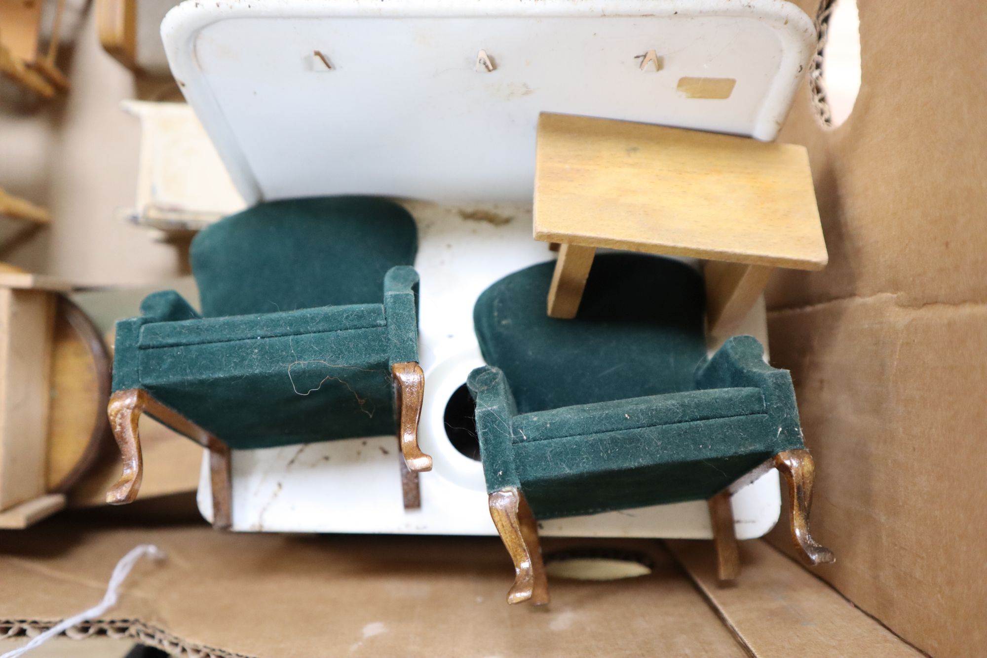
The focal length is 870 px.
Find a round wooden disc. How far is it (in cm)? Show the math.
Position in the image: (75, 396)
Edge pixels: (67, 489), (81, 309)
Span in pixels = √((81 − 67)² + (489 − 309)²) = 181 px
Real span ≈ 5.7 cm
Depth = focal length × real span / span in pixels = 870 × 5.7 / 181 = 27.4 cm
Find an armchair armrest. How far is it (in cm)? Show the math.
Position in the image: (494, 426)
Edge pixels: (486, 366), (502, 488)
Span in pixels = √((502 − 486)² + (488 − 366)²) = 123 px
Real span ≈ 2.6 cm
Depth = focal length × real span / span in pixels = 870 × 2.6 / 123 = 18.4 cm
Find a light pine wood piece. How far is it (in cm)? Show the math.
Position in the image: (678, 203)
Edge pixels: (536, 171), (822, 236)
Span in pixels = √((822 − 536)² + (236 − 171)²) = 293 px
Real span ≈ 6.9 cm
Depth = focal length × real span / span in pixels = 870 × 6.9 / 293 = 20.5 cm
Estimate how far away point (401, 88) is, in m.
0.213
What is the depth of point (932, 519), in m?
0.187
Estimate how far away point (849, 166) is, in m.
0.220
